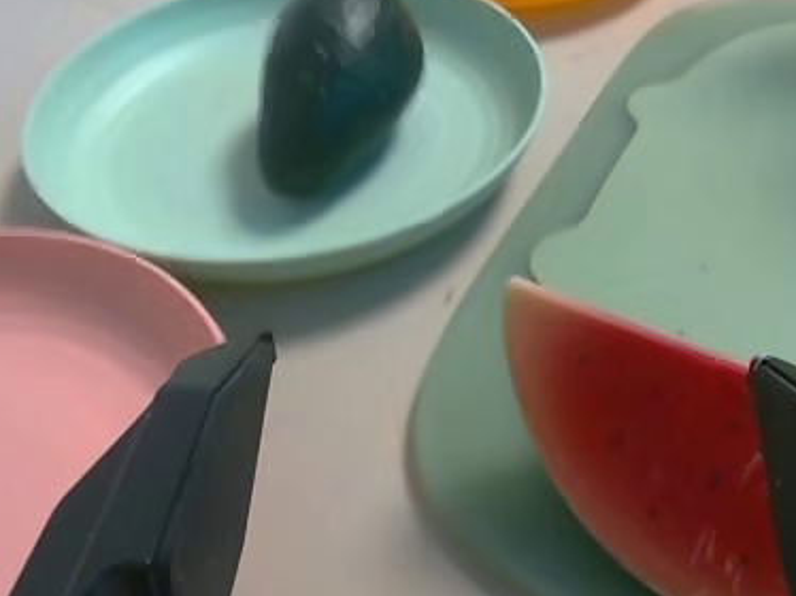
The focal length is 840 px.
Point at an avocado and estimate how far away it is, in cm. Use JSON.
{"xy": [345, 54], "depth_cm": 29.7}
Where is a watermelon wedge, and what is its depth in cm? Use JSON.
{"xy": [639, 416], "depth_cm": 17.3}
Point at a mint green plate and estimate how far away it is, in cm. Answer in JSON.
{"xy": [137, 139], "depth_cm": 34.4}
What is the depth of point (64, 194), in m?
0.307
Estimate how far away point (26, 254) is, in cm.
27.0
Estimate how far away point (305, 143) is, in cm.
29.8
